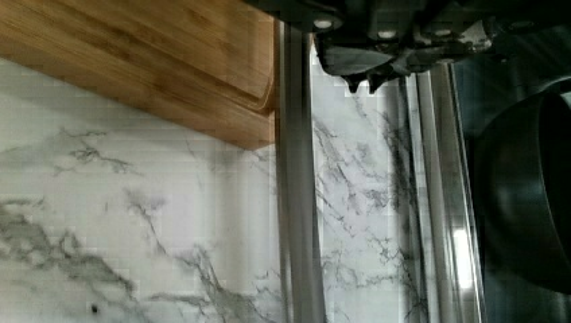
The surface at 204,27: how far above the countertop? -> 2.1 cm
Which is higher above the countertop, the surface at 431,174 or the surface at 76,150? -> the surface at 431,174
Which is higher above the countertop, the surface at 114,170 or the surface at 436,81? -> the surface at 436,81
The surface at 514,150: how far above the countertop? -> 8.3 cm
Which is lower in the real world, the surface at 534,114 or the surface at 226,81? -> the surface at 226,81
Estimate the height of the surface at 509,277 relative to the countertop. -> 4.2 cm
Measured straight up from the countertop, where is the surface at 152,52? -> 2.1 cm
